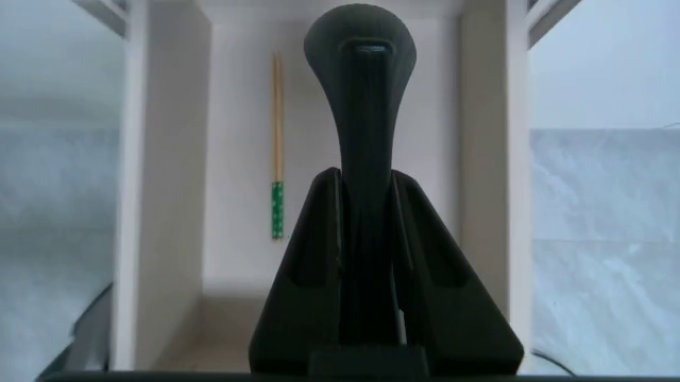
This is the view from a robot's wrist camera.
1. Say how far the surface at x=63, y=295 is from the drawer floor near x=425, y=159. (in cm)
89.3 cm
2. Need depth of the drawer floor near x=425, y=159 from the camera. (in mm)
412 mm
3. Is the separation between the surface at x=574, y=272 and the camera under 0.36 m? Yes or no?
No
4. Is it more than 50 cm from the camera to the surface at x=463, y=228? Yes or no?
No
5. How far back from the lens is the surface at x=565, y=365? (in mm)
702 mm
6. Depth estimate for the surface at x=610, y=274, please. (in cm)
69.3 cm
